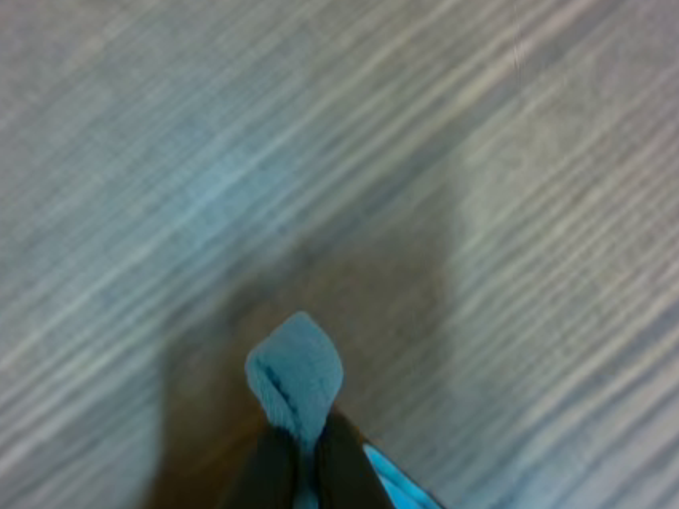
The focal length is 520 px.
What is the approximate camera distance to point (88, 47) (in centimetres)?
14.5

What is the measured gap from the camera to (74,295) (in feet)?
0.473

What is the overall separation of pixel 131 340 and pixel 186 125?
6.4 cm

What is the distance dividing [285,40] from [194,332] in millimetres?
89

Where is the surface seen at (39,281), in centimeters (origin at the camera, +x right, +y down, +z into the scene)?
(-8.7, 0.8, 14.3)

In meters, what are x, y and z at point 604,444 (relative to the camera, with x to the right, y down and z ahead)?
(0.077, 0.056, 0.157)

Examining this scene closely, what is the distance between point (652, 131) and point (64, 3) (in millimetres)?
177

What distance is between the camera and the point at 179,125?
0.483ft

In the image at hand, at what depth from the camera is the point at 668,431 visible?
0.159 m

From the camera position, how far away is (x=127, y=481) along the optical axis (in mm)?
145

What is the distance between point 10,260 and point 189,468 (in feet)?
0.260

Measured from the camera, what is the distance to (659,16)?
159mm

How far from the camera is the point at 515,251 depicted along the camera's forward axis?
15.5 centimetres

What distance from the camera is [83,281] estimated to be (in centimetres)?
14.4

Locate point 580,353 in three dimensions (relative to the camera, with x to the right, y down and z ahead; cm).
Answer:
(7.0, 2.9, 15.7)

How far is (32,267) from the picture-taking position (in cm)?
14.3

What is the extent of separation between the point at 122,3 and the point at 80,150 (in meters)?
0.045
